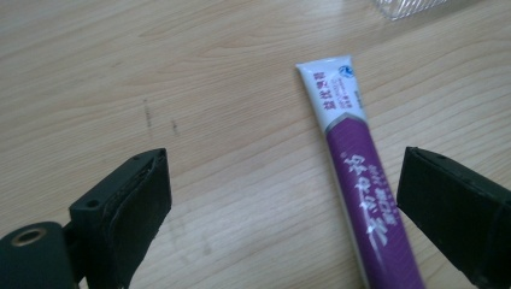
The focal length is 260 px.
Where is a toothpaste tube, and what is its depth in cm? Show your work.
Position in the image: (354, 175)
Endpoints: (339, 183), (382, 169)
Apparent size = √((382 - 339)² + (183 - 169)²) = 45 px
Real size ≈ 2.8 cm
Depth = focal length × real size / apparent size = 260 × 2.8 / 45 = 16.2 cm
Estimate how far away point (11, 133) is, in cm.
23.8
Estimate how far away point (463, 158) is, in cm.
17.8
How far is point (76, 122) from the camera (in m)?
0.23
